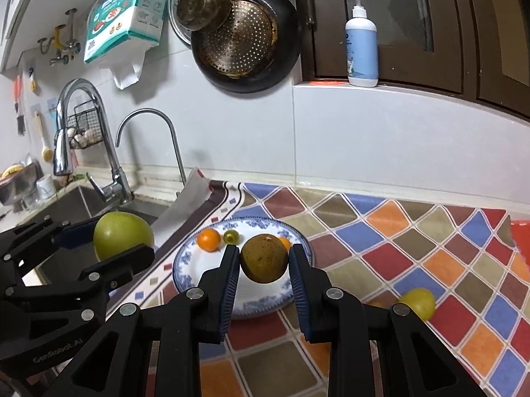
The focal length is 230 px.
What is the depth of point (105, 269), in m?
0.102
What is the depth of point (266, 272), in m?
0.110
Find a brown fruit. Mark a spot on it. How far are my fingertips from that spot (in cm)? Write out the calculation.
Where the fingertips would meet: at (266, 252), depth ~ 12.9 cm
Brown fruit: at (263, 254), depth ~ 11.2 cm
Ahead = object depth - fingertip depth = 11.2 - 12.9 = -1.7 cm
Right of the fingertips ~ -0.1 cm
Down from the fingertips ~ -0.4 cm
Straight-line distance = sqrt(ahead**2 + right**2 + down**2) = sqrt((-1.7)**2 + (-0.1)**2 + (-0.4)**2) = 1.7 cm
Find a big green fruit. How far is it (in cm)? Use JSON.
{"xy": [118, 232], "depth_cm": 12.9}
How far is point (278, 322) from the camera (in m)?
0.248
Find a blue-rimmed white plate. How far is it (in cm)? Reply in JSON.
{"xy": [255, 299], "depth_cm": 27.5}
